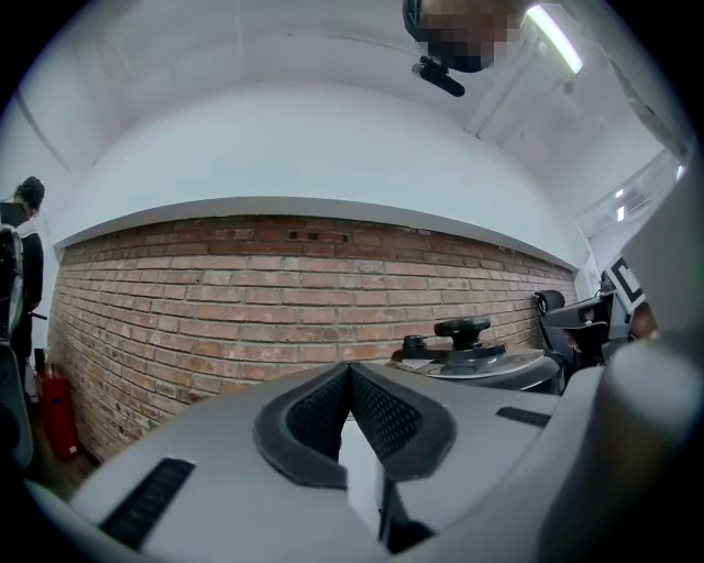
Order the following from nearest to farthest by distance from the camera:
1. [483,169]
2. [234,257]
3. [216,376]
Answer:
[216,376]
[234,257]
[483,169]

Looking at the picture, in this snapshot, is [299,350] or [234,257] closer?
[299,350]

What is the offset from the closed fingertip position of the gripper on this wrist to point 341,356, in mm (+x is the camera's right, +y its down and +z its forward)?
(-26, 180, 361)

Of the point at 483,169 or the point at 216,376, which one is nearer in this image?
the point at 216,376

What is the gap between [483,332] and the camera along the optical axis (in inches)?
22.88

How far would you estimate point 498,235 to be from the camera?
0.64 meters

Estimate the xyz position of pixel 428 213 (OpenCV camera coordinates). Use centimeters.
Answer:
(28.9, -23.4, 53.9)

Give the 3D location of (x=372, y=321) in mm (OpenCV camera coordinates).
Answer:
(79, 137, 523)

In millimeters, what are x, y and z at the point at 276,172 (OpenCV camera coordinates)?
(-237, -359, 475)

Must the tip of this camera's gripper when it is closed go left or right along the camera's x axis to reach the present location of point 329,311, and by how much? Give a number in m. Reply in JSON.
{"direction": "left", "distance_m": 0.065}

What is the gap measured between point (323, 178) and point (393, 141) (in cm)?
43.5

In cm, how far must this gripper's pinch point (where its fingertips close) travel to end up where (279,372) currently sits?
43.5

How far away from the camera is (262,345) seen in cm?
44.4

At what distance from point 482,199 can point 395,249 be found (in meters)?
0.54

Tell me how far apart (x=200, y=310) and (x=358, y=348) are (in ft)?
1.73

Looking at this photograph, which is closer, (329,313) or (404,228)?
(329,313)

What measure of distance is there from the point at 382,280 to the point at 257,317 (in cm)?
42.5

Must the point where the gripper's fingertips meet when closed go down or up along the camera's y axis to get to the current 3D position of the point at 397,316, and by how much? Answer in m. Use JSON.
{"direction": "down", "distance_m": 0.072}

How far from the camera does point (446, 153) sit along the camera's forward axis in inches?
26.28

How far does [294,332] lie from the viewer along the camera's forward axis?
0.47 metres

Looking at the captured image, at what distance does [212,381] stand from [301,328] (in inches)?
13.11

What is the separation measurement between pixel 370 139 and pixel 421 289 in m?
0.68

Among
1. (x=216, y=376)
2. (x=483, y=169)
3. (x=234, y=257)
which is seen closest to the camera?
(x=216, y=376)

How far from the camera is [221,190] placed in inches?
16.81

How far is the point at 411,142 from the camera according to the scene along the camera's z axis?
2.107 feet

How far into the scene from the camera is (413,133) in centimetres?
67.4

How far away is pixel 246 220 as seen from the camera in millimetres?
566
